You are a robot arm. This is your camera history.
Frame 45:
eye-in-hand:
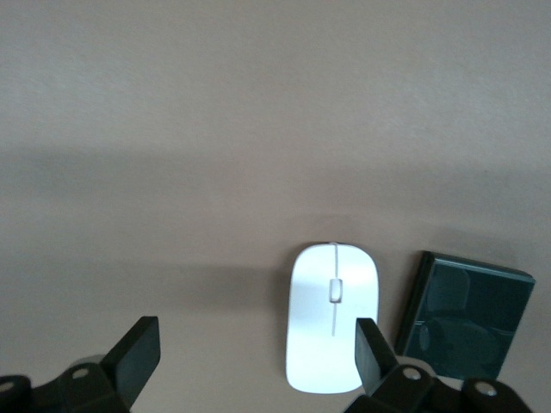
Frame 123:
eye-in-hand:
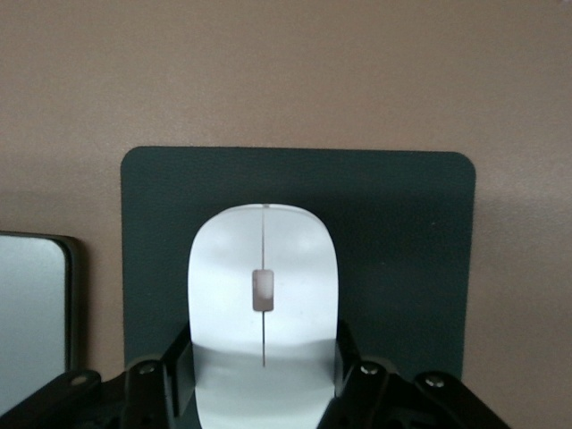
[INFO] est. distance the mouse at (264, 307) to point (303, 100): 93 mm
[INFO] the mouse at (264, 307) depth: 128 mm
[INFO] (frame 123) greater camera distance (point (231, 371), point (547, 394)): Point (547, 394)
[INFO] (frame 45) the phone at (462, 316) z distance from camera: 225 mm
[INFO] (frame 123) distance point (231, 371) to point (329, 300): 47 mm
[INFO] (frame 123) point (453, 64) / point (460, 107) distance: 19 mm
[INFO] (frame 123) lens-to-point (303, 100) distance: 157 mm
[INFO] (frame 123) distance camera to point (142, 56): 157 mm
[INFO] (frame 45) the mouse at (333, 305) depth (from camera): 209 mm
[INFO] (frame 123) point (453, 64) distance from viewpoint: 154 mm
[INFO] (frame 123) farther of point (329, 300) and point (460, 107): Point (460, 107)
